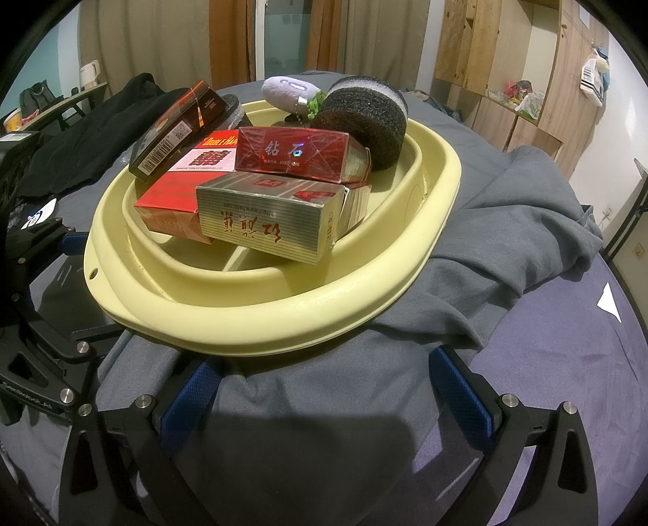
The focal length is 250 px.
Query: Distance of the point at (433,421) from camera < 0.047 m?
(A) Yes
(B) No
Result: (B) No
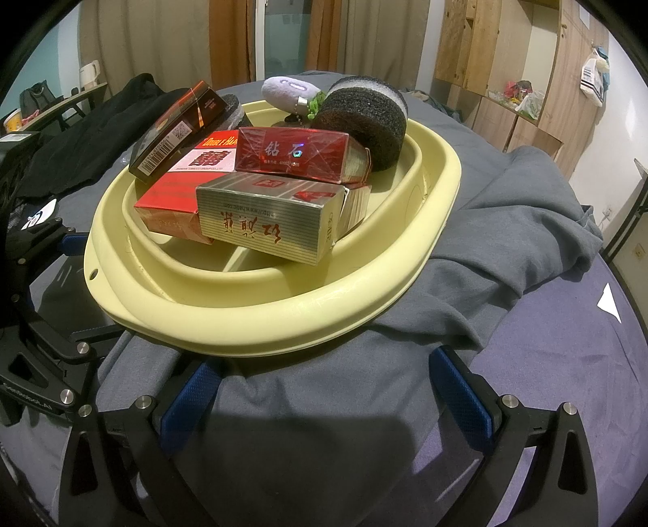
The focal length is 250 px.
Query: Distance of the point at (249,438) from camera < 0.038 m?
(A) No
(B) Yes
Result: (A) No
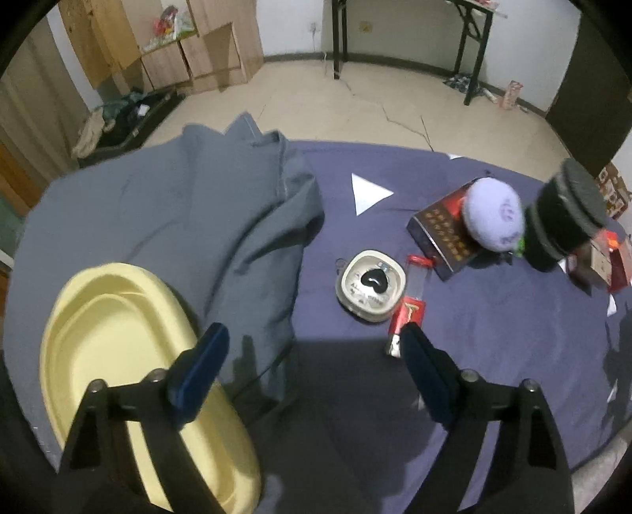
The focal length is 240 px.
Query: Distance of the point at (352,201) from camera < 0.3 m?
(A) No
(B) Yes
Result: (B) Yes
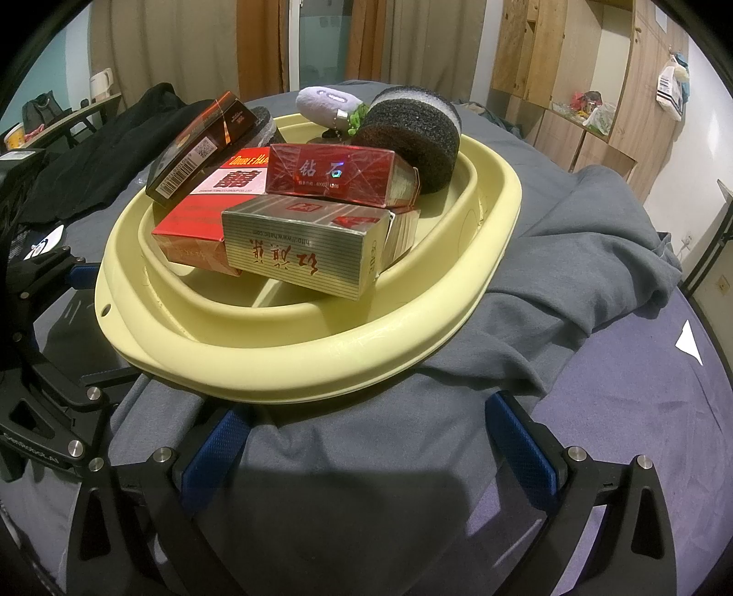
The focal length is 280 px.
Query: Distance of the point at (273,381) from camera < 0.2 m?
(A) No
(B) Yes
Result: (B) Yes
